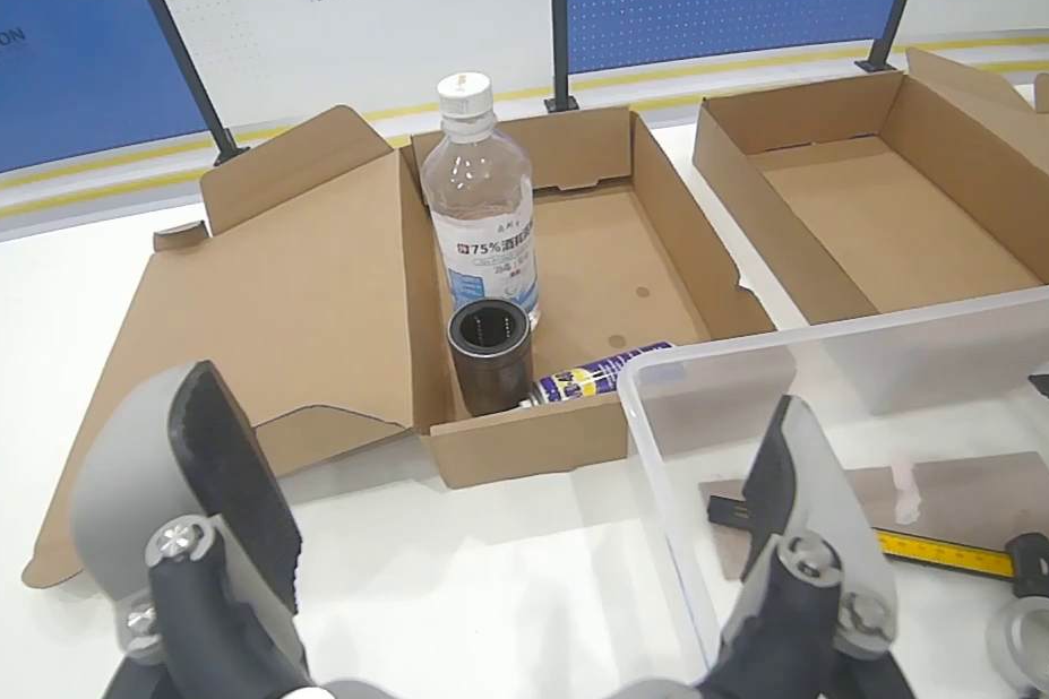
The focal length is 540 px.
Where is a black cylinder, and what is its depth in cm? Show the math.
Location: (490, 354)
Endpoints: (453, 363), (532, 347)
Apparent size = sqrt((532 - 453)^2 + (363 - 347)^2) = 81 px
Real size ≈ 4.8 cm
Depth = focal length * real size / apparent size = 540 * 4.8 / 81 = 32.0 cm
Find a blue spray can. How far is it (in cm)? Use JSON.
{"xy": [592, 379], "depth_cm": 33.0}
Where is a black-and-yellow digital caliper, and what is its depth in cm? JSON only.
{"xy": [933, 545], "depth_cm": 28.4}
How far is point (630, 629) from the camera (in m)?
0.284
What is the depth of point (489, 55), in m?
2.223
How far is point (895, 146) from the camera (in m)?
0.524
